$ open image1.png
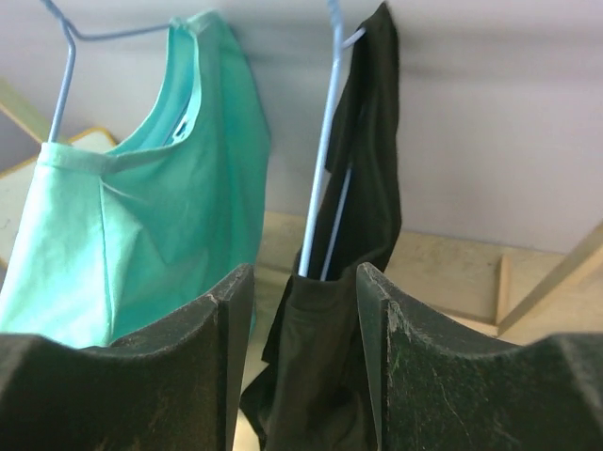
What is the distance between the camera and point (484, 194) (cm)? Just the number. 55.2
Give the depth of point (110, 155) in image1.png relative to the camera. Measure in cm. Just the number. 26.6
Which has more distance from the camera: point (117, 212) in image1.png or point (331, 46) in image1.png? point (331, 46) in image1.png
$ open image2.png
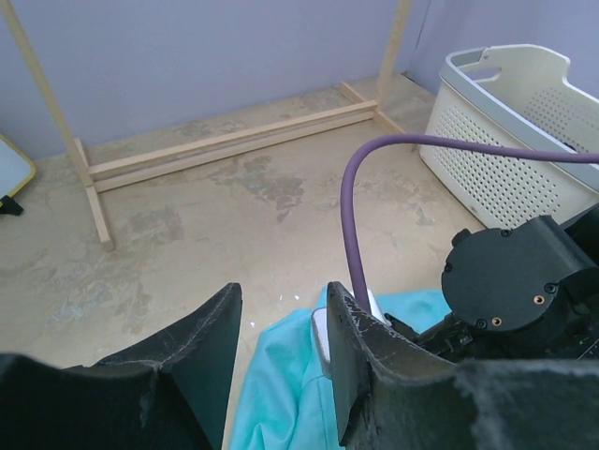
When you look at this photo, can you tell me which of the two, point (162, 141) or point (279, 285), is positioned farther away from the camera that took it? point (162, 141)
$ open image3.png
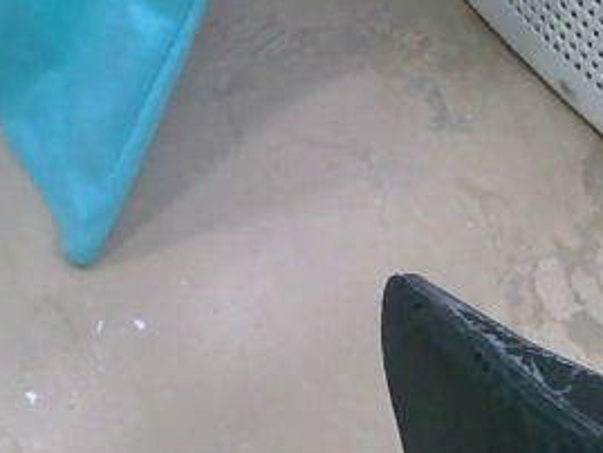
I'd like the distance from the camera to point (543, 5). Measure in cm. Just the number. 63.1
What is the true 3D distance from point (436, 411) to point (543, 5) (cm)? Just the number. 55.7
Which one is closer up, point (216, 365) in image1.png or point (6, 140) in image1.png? point (216, 365) in image1.png
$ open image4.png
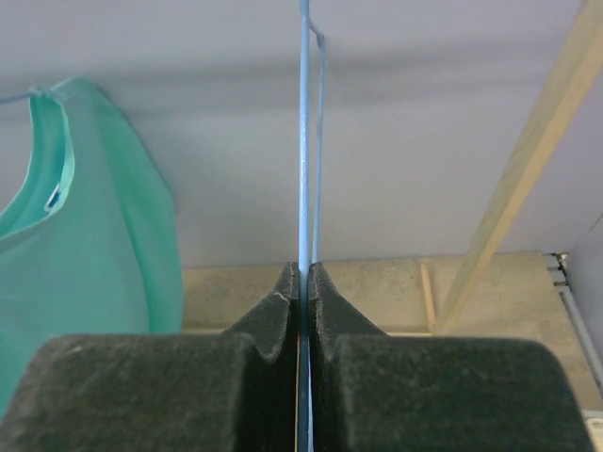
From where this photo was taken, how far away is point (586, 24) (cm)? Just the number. 18.4
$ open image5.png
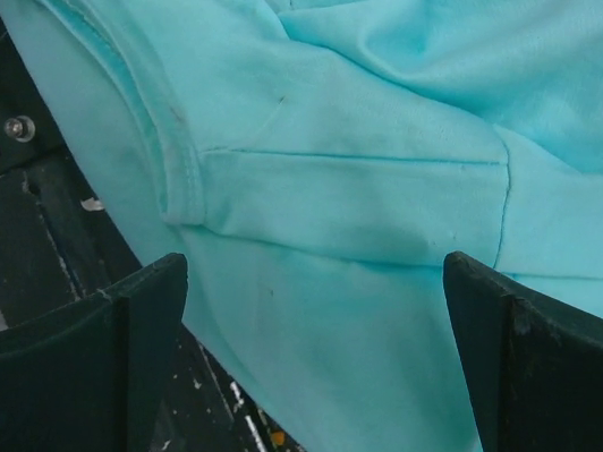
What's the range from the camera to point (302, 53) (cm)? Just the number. 17.0
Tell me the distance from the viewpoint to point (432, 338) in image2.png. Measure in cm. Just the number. 25.7
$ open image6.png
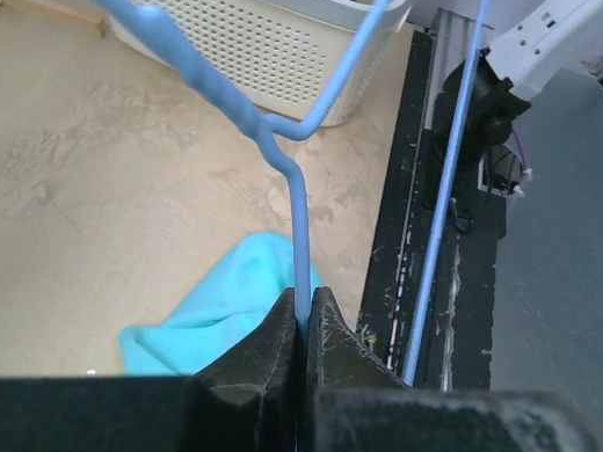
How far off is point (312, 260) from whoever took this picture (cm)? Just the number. 50.1
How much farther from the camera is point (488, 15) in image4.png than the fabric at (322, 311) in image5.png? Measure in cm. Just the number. 17.0
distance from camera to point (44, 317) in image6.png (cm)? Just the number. 43.5
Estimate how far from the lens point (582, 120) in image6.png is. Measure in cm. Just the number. 67.0
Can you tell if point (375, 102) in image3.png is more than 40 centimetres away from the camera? yep
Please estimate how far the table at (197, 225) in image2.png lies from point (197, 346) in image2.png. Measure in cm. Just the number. 51.2
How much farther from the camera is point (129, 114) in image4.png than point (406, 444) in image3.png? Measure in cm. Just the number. 30.5
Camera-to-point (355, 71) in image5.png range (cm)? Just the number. 16.4
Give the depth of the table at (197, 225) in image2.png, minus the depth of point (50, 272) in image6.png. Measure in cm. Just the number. 11.9
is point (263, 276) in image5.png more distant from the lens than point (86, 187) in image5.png nope
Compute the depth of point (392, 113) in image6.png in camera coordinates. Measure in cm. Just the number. 62.2
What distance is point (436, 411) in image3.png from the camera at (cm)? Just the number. 12.6
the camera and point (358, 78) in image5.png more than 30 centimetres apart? nope
